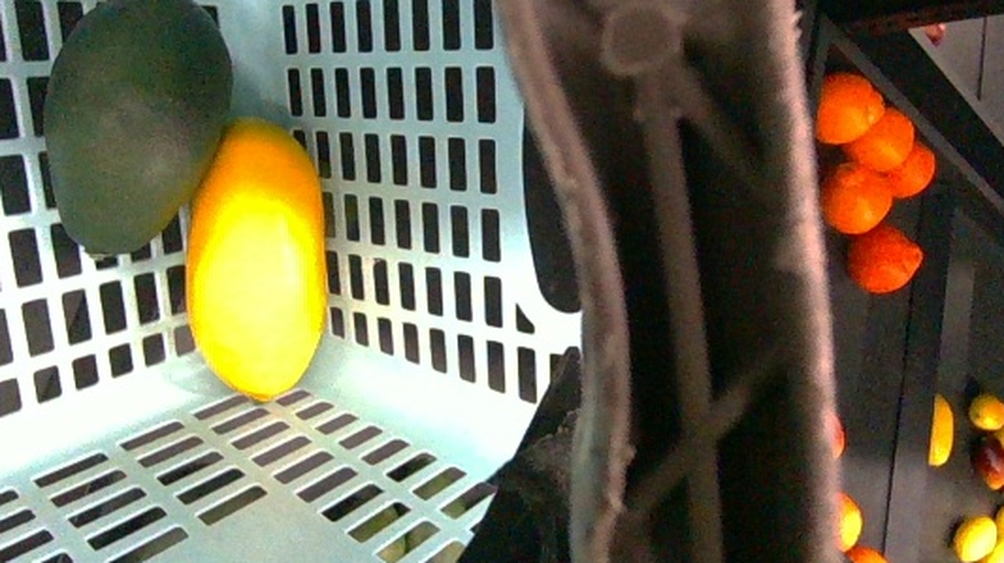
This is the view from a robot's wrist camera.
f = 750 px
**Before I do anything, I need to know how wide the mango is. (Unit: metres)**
0.052

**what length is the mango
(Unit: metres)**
0.116

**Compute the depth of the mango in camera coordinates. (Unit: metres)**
0.290

